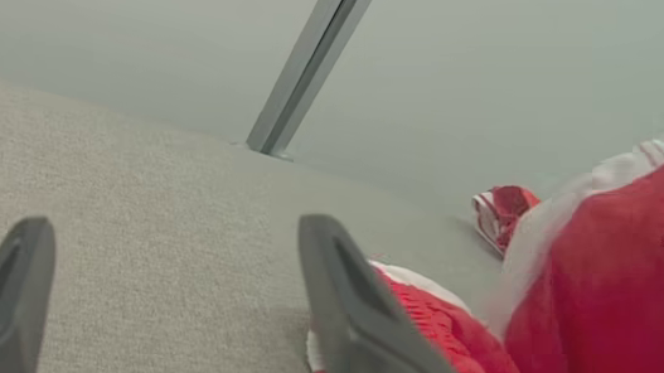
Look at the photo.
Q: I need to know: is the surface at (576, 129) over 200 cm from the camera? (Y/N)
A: N
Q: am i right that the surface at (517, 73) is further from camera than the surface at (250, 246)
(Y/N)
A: Y
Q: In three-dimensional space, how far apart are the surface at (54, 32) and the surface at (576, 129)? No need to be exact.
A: Taking depth into account, the surface at (54, 32) and the surface at (576, 129) are 78 cm apart.
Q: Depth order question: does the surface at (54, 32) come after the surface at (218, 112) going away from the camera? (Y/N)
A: N
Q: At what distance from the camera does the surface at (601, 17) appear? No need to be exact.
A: The distance from the camera to the surface at (601, 17) comes out to 95 cm.
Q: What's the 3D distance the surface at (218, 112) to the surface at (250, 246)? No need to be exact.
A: The surface at (218, 112) and the surface at (250, 246) sit about 48 cm from each other.
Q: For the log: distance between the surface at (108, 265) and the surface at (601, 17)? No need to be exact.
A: The straight-line distance between the surface at (108, 265) and the surface at (601, 17) is 85 cm.
